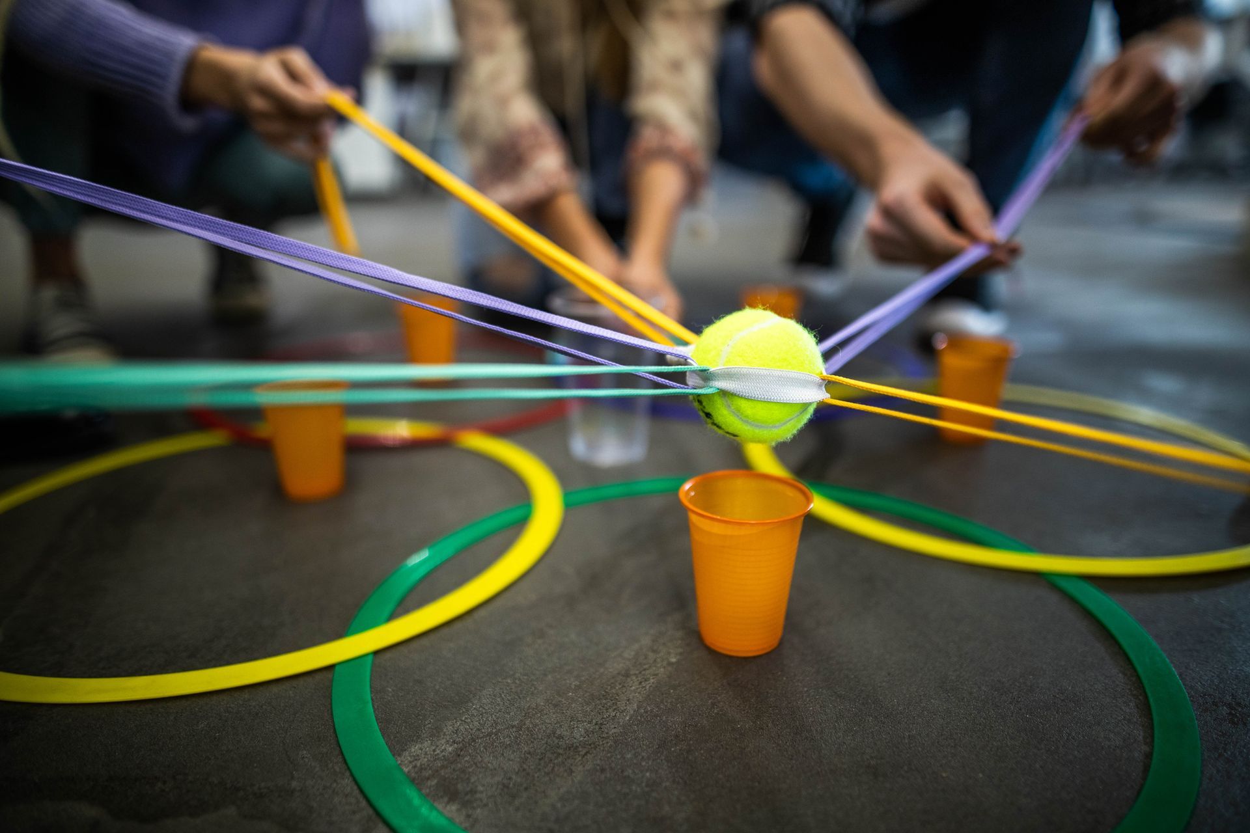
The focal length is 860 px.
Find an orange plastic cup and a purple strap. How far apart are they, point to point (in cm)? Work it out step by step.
Orange plastic cup: pixel (744, 556), depth ~ 42.5 cm
Purple strap: pixel (953, 266), depth ~ 60.9 cm
Gap across the image ~ 24.7 cm
Depth gap = 60.9 - 42.5 = 18.4 cm
Total distance = sqrt(gap across the image**2 + depth gap**2) = sqrt(24.7**2 + 18.4**2) = 30.8 cm
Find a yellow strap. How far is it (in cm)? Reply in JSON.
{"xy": [521, 232], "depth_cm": 52.5}
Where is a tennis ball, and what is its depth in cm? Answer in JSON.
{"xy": [756, 353], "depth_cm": 42.5}
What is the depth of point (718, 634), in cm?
45.2
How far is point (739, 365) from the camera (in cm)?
42.6
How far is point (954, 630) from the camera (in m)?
0.47
